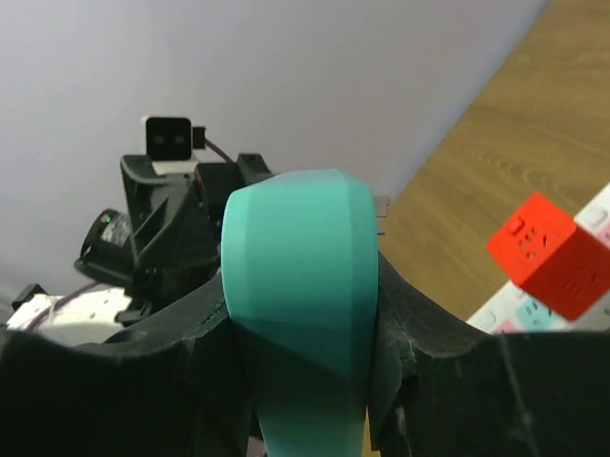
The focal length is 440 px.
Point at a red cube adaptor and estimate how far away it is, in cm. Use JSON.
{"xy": [548, 255], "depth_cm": 28.9}
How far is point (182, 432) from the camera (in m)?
0.067
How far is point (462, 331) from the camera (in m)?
0.075
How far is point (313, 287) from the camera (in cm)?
8.4
